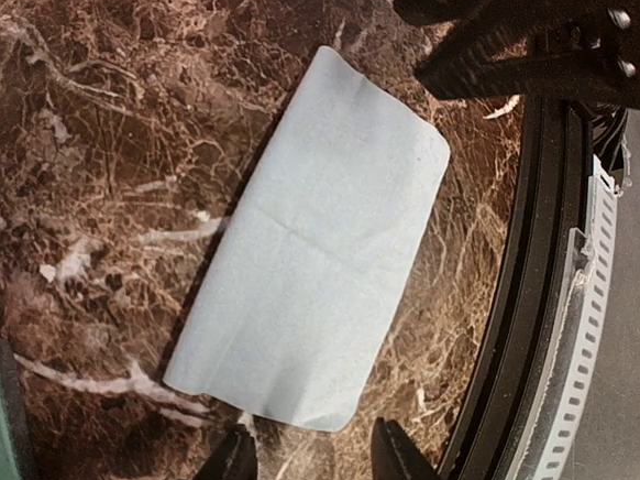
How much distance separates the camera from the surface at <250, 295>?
4.7 in.

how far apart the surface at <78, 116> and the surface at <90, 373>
3.4 in.

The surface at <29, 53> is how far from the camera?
3.8 in.

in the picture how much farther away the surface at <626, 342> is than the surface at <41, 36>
5.1 in.

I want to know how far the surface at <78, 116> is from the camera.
4.1 in.

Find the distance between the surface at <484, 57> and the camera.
3.6 in.

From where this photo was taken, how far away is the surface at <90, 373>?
3.9 in.

